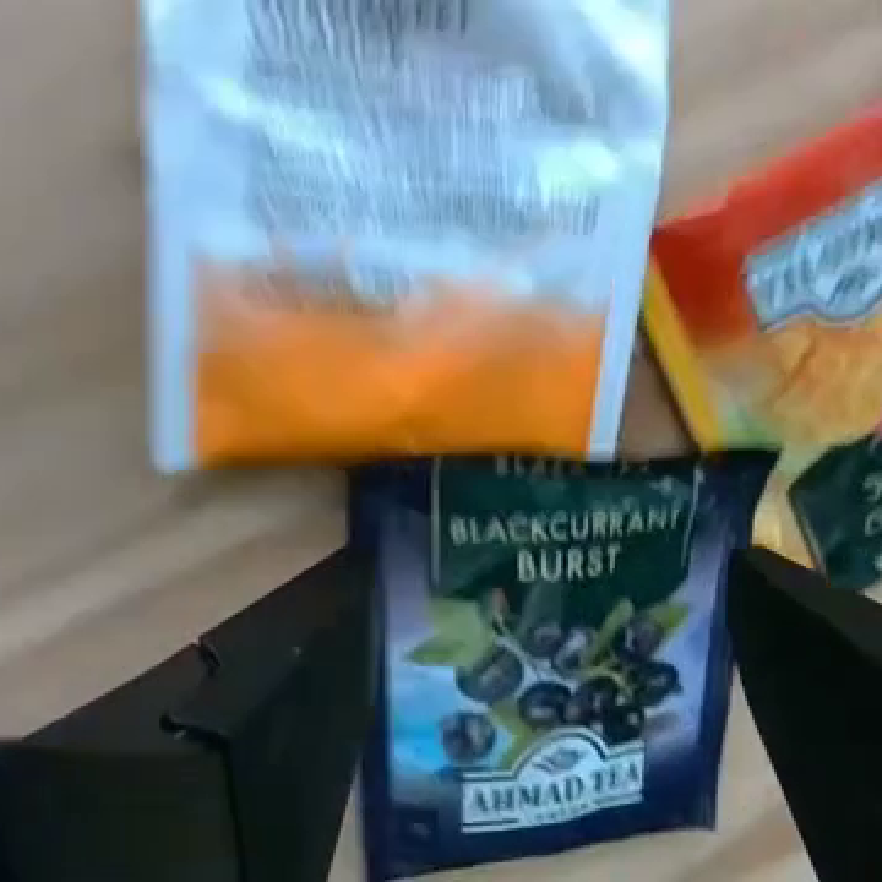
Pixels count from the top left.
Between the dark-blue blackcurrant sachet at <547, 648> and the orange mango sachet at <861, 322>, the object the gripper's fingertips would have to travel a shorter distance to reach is the dark-blue blackcurrant sachet.
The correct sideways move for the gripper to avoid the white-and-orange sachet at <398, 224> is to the right.
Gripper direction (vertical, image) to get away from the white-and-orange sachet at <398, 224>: down.
